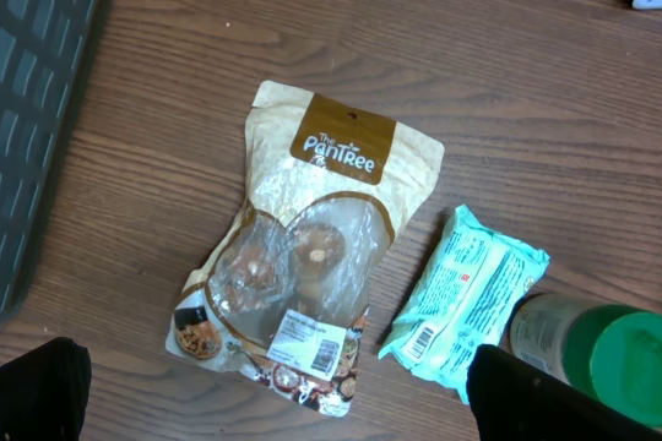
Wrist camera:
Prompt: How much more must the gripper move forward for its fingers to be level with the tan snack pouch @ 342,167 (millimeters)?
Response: around 204 mm

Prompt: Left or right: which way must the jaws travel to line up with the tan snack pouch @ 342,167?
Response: right

